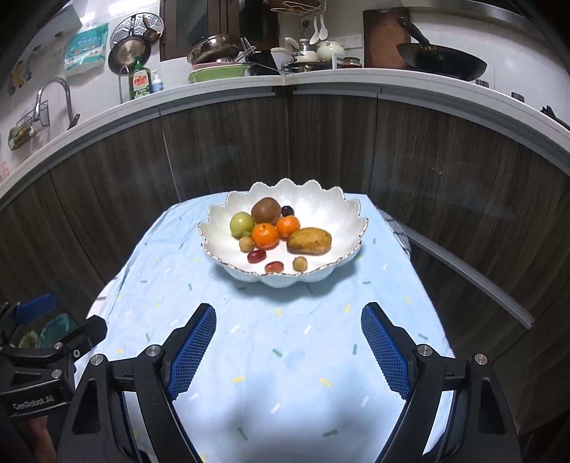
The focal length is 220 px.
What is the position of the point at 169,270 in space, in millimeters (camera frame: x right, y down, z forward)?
(-217, 45, 358)

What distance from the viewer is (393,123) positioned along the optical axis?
41.1 cm

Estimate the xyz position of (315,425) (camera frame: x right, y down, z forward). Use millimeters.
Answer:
(28, 184, 167)

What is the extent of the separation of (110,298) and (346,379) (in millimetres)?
401

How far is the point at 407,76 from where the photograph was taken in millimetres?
300

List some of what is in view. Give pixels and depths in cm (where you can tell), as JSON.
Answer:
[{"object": "dark grape", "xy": [288, 211]}, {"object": "brown kiwi", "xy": [265, 210], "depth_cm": 41.5}, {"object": "light blue cloth", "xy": [285, 338], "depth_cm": 25.8}, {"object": "white scalloped bowl", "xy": [321, 210], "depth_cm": 44.1}, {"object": "green fruit", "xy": [241, 223], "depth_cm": 38.9}, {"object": "yellow-brown mango", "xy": [309, 241], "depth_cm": 35.4}]

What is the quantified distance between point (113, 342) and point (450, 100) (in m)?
0.731

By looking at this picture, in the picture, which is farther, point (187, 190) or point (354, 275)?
point (187, 190)

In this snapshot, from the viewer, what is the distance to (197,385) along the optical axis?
20.3 centimetres

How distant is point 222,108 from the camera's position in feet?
1.845

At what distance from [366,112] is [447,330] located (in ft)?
2.111

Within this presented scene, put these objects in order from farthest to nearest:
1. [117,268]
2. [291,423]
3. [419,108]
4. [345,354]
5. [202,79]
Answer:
1. [202,79]
2. [117,268]
3. [419,108]
4. [345,354]
5. [291,423]

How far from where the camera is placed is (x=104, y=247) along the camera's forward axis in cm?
53.1

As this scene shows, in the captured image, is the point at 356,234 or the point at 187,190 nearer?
the point at 356,234

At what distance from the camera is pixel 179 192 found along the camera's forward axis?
625 millimetres

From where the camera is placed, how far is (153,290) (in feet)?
1.050

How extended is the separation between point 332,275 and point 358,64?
3.411 ft

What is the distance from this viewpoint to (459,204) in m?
0.360
